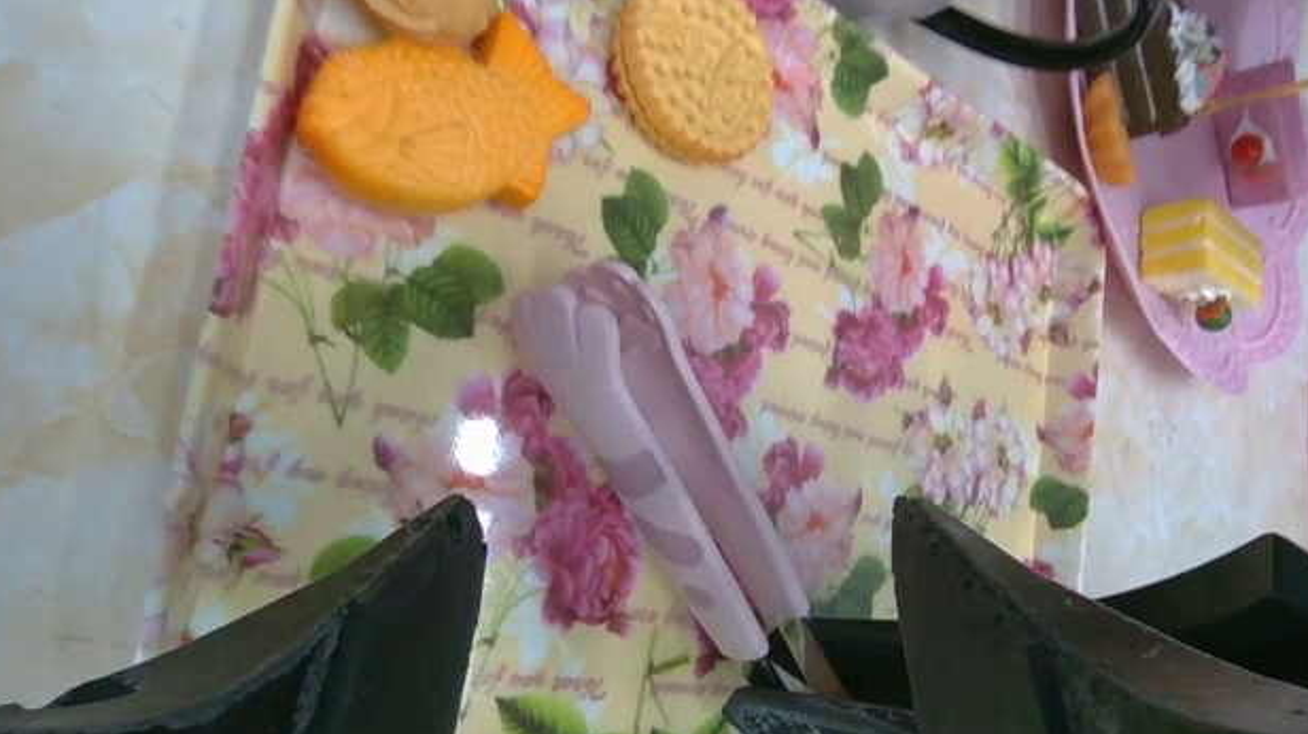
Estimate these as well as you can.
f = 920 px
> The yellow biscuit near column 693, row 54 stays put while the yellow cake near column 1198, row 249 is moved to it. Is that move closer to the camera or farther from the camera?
Closer.
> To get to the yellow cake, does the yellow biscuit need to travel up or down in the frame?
Down.
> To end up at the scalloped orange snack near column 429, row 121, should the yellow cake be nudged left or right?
Left.
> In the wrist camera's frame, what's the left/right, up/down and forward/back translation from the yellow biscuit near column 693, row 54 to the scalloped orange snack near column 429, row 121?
5.0 cm to the left, 3.2 cm down, 5.0 cm back.
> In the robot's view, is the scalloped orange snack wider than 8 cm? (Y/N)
N.
